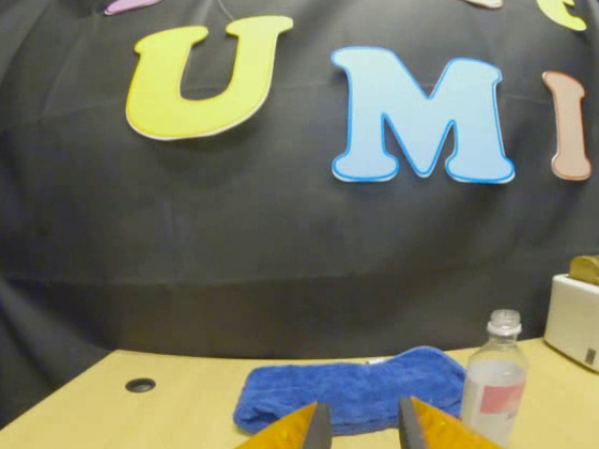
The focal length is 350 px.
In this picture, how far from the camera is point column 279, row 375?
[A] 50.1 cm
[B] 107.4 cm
[A]
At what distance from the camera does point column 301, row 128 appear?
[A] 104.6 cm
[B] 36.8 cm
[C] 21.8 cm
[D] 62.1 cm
[D]
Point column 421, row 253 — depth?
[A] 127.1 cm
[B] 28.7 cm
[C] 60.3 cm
[C]
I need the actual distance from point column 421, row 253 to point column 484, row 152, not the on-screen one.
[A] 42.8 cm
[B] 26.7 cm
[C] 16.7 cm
[B]
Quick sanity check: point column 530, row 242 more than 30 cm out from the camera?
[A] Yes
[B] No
[A]
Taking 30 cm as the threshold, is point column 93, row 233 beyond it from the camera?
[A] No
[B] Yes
[B]
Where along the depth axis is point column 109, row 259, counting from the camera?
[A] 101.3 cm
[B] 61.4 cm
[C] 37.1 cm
[B]
